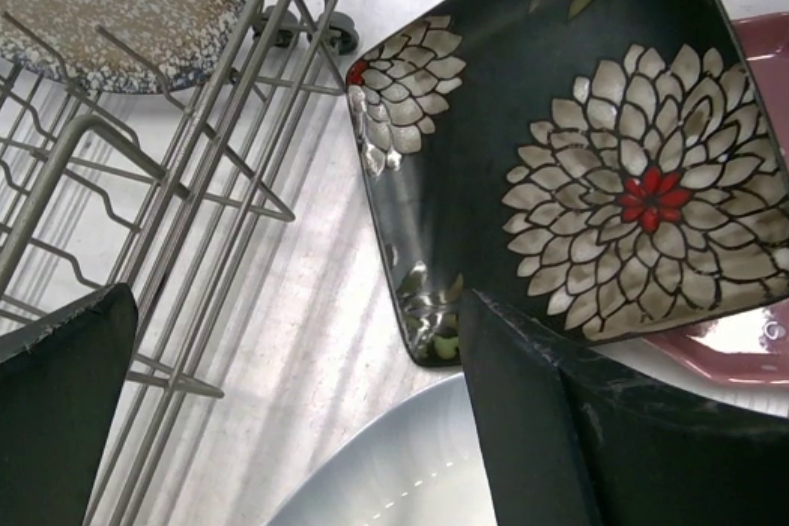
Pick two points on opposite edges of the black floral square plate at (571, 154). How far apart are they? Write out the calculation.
Physical span ≈ 18.9 cm
Edges: (367, 183), (752, 81)
Span in pixels = √((752 - 367)² + (183 - 81)²) = 398 px
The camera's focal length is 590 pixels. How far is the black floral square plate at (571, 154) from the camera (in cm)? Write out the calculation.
Distance = focal length × physical span / span in pixels = 590 × 18.9 / 398 = 28.0 cm
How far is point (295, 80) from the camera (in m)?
0.401
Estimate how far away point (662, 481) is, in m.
0.061
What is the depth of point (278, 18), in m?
0.273
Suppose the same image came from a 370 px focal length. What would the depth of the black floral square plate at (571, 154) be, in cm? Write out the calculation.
Distance = focal length × physical span / span in pixels = 370 × 18.9 / 398 = 17.6 cm
